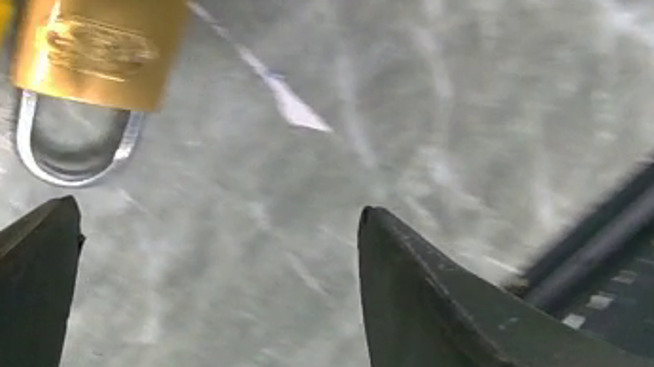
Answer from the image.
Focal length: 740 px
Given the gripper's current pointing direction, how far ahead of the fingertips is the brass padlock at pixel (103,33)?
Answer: The fingertips would draw level with the brass padlock at pixel (103,33) after a forward move of 1.7 inches.
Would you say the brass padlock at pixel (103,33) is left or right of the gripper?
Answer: The side of the gripper that the brass padlock at pixel (103,33) is on is the left.
